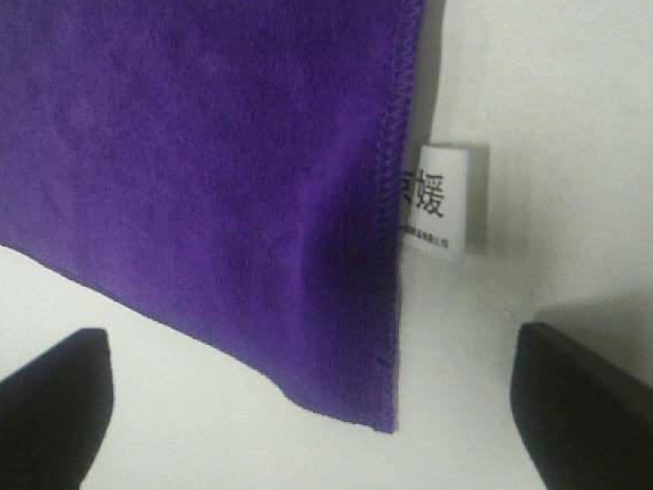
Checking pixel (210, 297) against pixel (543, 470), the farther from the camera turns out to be pixel (210, 297).
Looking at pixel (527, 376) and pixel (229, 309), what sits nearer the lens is pixel (527, 376).
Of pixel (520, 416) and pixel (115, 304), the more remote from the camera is pixel (115, 304).
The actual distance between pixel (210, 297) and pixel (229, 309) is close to 0.3 in.
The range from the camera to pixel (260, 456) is 7.3 in.
